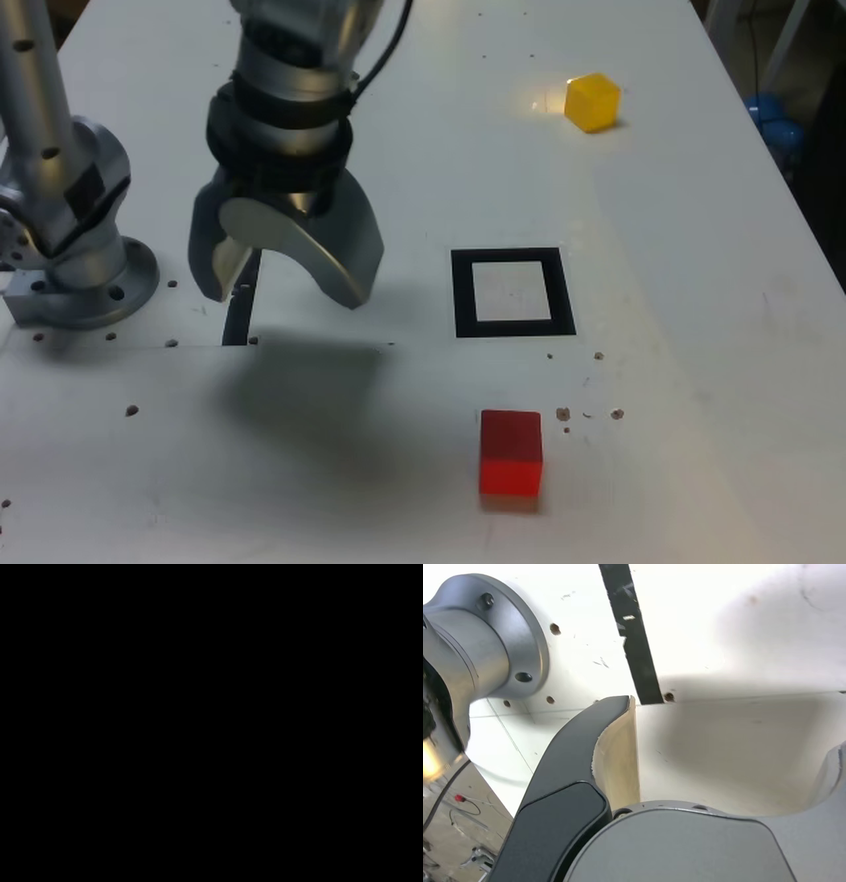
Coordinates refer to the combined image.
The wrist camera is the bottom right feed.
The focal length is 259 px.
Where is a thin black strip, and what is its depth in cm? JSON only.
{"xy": [633, 636], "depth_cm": 18.5}
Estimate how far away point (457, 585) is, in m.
0.193
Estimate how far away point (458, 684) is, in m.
0.168
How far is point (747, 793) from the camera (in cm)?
23.1
